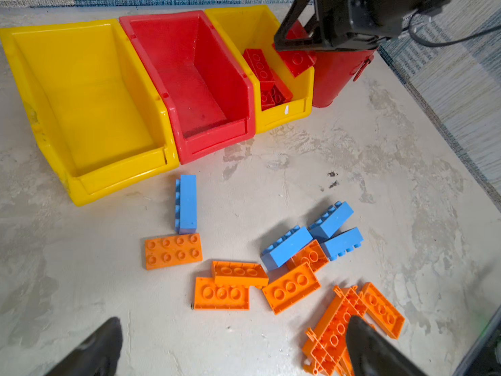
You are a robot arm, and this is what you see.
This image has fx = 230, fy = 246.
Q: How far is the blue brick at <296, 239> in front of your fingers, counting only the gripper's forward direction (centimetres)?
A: 17.5 cm
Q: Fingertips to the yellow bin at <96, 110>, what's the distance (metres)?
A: 0.328 m
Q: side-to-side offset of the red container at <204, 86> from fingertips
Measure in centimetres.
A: left by 4.3 cm
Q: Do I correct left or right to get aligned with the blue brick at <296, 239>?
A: right
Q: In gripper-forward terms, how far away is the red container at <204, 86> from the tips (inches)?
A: 13.9 in
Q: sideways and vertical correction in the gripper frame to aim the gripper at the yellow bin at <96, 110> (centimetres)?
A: left by 18.3 cm, up by 4.5 cm
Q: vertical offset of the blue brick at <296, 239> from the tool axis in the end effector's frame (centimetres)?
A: down by 8.9 cm
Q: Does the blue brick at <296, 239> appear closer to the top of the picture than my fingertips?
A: yes
